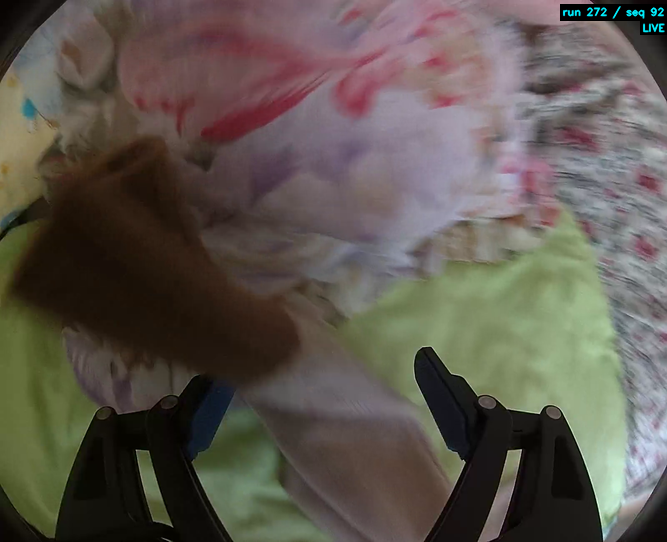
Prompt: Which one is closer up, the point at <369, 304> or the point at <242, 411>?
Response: The point at <242, 411>

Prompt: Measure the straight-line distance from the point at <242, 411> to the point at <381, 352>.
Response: 10cm

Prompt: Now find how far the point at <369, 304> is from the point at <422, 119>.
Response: 12cm

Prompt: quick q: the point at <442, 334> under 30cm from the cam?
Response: Yes

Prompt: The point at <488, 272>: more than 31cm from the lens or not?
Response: No

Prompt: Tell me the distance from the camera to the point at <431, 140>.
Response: 11cm

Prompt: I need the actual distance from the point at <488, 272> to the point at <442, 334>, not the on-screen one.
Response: 9cm

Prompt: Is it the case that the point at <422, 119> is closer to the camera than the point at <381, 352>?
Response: Yes

